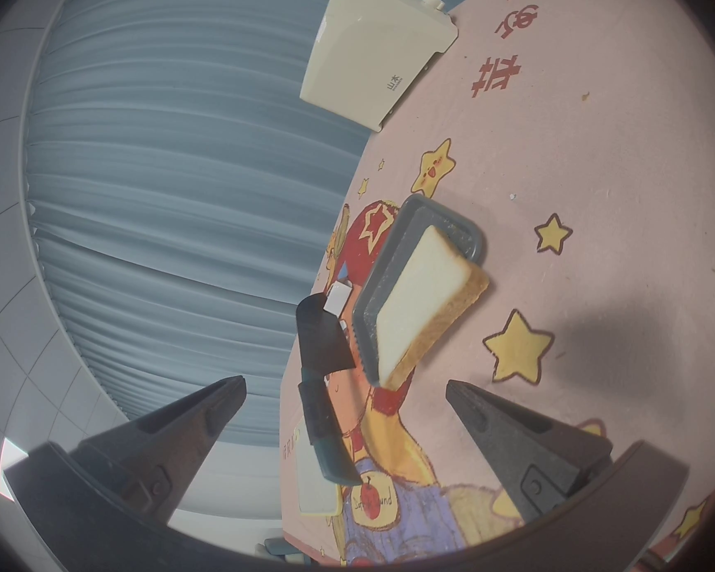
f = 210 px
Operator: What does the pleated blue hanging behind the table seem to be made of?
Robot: It seems to be made of fabric.
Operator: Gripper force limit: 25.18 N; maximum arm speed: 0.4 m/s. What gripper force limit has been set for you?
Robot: Your gripper force limit is 25.18 N.
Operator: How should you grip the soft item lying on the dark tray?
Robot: Gently, by its edges, without squashing it.
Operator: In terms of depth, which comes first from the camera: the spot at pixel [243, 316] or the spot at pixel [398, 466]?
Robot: the spot at pixel [398, 466]
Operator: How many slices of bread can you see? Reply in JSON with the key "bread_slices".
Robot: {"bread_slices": 1}
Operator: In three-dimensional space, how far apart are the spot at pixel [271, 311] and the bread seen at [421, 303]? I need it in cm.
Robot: ~119.5cm
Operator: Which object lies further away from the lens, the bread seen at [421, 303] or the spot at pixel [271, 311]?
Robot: the spot at pixel [271, 311]
